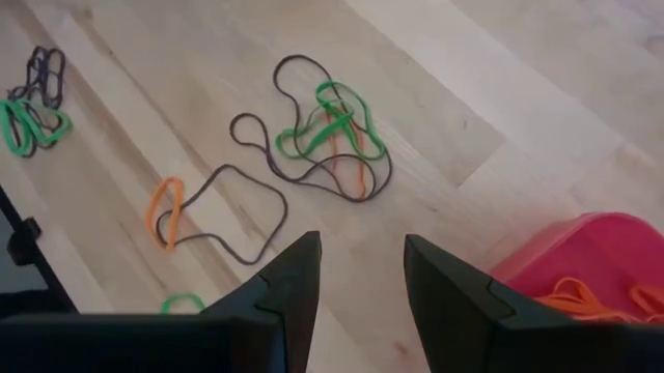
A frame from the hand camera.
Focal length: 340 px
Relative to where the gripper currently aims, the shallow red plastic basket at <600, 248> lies 162 millimeters to the right and 56 millimeters down.
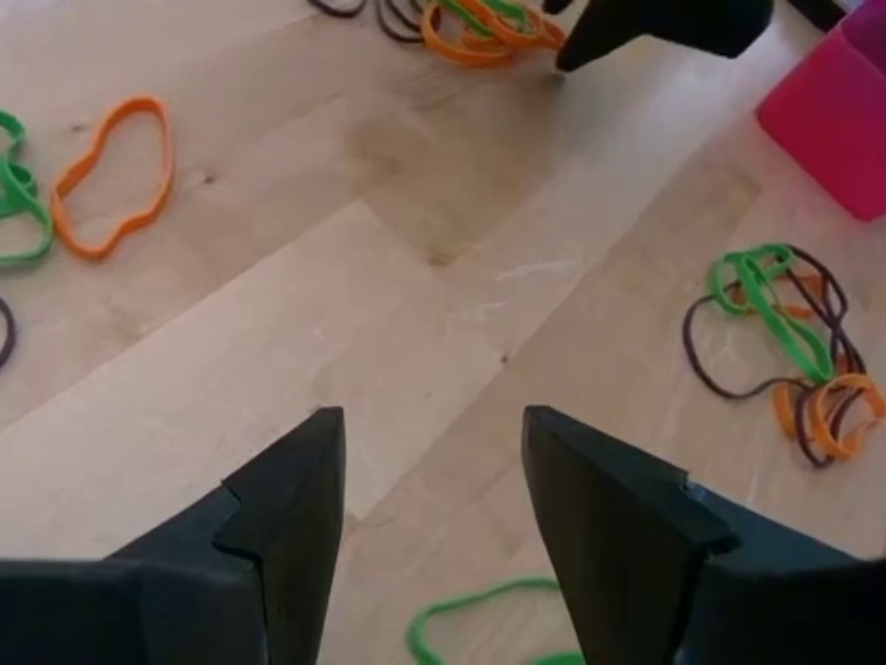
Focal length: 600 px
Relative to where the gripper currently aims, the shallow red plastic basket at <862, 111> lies 293 millimeters to the right and 63 millimeters up.
